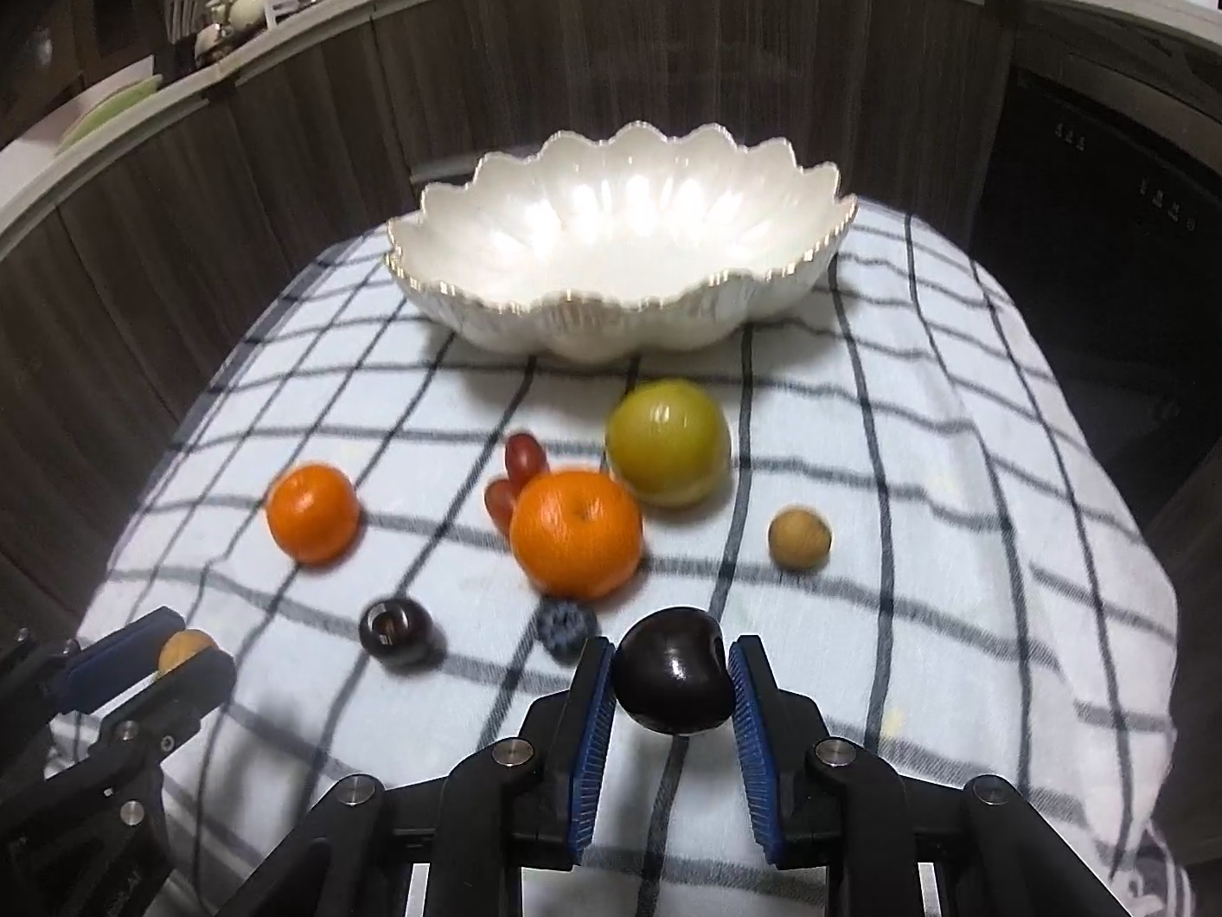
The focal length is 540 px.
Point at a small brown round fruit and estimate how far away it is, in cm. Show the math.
Position in the image: (801, 538)
Edge pixels: (768, 538), (831, 538)
Size in the image = 831 − 768 = 63 px
Real size ≈ 2.3 cm
Distance = focal length × real size ÷ size in the image = 540 × 2.3 ÷ 63 = 19.7 cm
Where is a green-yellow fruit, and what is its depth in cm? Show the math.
Position in the image: (666, 437)
Edge pixels: (668, 380), (668, 507)
Size in the image = 507 − 380 = 127 px
Real size ≈ 4.7 cm
Distance = focal length × real size ÷ size in the image = 540 × 4.7 ÷ 127 = 20.0 cm
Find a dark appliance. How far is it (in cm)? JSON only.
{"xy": [1084, 210], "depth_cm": 40.6}
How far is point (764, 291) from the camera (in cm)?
22.1
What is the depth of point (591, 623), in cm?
17.6
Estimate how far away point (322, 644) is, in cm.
17.7
